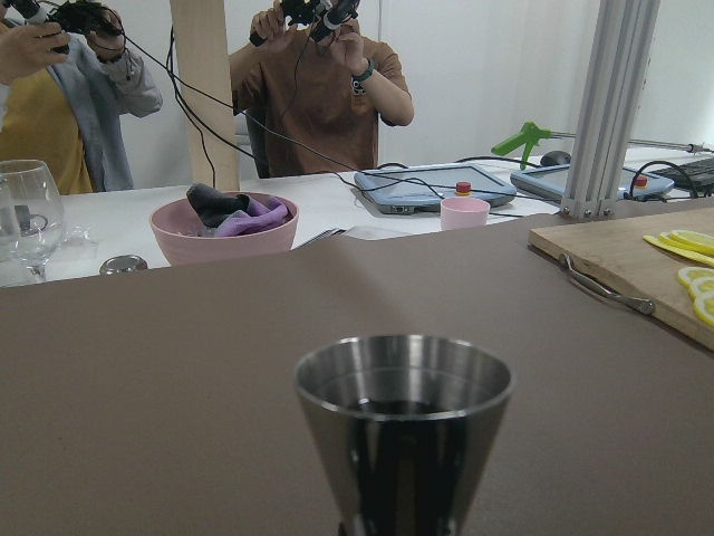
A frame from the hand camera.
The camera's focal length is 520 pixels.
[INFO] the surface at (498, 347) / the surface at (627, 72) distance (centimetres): 40.5
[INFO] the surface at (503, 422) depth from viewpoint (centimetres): 32.6
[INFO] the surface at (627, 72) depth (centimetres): 59.8
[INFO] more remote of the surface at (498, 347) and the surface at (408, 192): surface at (408, 192)
